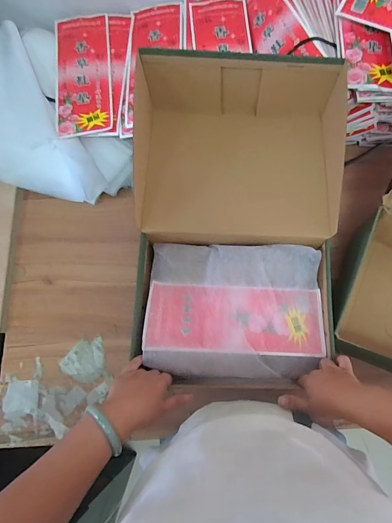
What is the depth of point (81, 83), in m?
0.703
